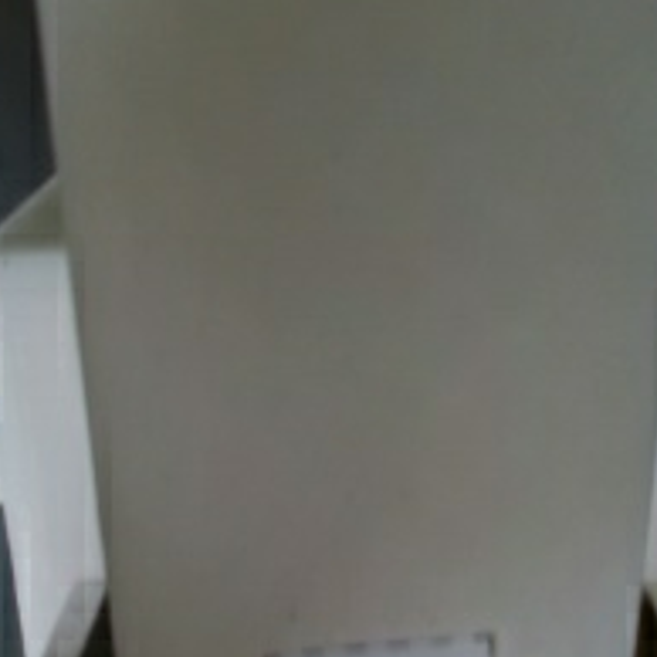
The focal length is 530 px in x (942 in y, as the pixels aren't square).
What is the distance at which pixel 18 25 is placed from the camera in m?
0.202

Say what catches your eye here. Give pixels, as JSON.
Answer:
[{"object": "blurred white panel", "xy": [374, 303]}]

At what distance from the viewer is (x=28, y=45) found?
0.203 m

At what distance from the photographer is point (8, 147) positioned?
21.1 centimetres

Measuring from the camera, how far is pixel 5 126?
8.24 inches
